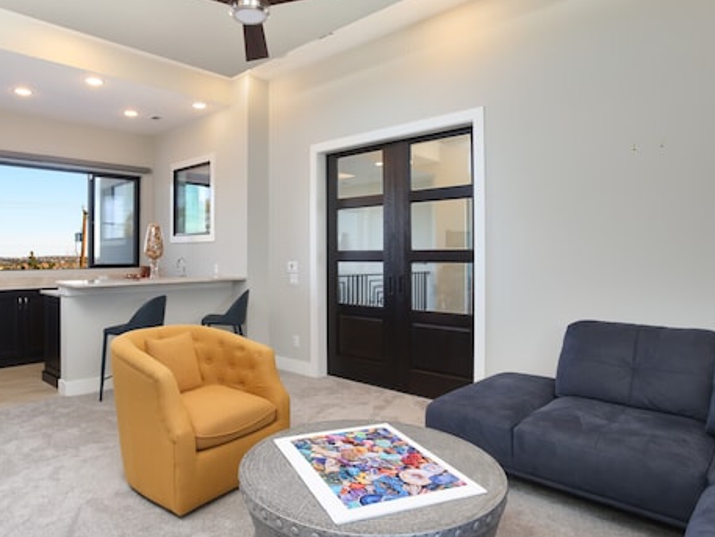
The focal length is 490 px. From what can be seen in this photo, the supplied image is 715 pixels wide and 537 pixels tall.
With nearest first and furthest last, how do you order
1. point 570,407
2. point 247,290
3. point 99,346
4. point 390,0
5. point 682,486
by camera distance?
point 682,486 → point 570,407 → point 390,0 → point 99,346 → point 247,290

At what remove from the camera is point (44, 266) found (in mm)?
5702

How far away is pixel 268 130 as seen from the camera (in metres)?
5.49

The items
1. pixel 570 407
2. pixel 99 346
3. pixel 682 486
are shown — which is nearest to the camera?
pixel 682 486

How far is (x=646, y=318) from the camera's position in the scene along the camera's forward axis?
3.26 meters

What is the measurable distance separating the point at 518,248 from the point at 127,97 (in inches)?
162

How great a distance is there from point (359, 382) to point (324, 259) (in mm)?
1293

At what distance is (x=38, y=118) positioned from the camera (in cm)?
544

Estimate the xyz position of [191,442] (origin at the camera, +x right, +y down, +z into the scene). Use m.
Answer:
(-0.79, 0.82, 2.29)

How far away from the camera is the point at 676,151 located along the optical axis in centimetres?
312

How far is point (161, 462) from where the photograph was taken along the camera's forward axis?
2312 mm

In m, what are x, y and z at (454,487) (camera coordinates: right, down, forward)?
(0.31, 0.72, 1.68)

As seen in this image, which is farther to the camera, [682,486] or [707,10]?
[707,10]

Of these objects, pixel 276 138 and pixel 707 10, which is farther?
pixel 276 138

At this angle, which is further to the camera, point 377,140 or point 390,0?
point 377,140

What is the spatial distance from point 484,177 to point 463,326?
122 cm

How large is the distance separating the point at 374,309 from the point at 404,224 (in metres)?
0.88

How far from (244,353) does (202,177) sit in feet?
11.8

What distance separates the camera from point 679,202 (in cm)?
312

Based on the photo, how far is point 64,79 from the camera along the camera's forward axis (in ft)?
14.1

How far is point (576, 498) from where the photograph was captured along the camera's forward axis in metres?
2.67

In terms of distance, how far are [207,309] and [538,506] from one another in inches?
148

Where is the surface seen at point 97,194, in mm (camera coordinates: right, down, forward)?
(-3455, -977, 6228)
